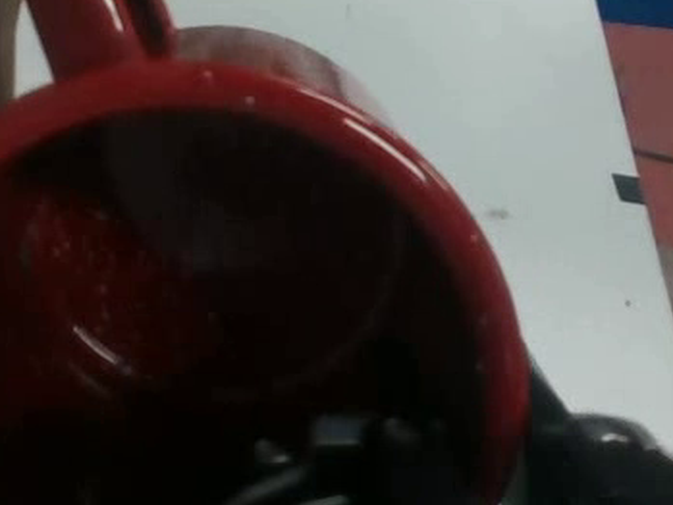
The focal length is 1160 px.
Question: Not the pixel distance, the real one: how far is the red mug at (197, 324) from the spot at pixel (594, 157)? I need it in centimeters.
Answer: Roughly 41.3 cm in a straight line.

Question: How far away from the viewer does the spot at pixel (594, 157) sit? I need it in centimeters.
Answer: Maybe 59.0 cm.

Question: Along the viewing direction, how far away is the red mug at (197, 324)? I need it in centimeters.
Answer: 21.2 cm, roughly.

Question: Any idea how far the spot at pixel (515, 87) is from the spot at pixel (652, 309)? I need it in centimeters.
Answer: Somewhere around 14.1 cm.

